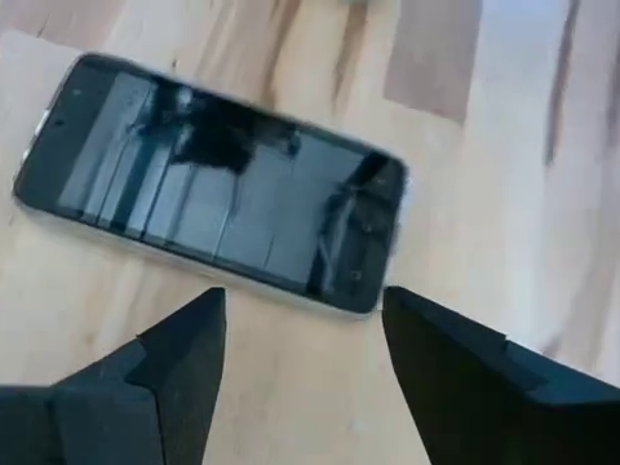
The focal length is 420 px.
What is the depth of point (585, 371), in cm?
19.3
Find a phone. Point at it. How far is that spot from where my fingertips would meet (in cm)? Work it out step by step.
Where the fingertips would meet: at (295, 310), depth ≈ 11.0 cm
Phone: at (163, 163), depth ≈ 17.7 cm
Ahead = object depth − fingertip depth = 17.7 − 11.0 = 6.7 cm
Right of the fingertips ≈ -5.0 cm
Down from the fingertips ≈ -5.0 cm
Distance = √(ahead² + right² + down²) = √(6.7² + (-5.0)² + (-5.0)²) = 9.7 cm
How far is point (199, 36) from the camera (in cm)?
20.9
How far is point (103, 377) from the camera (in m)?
0.061
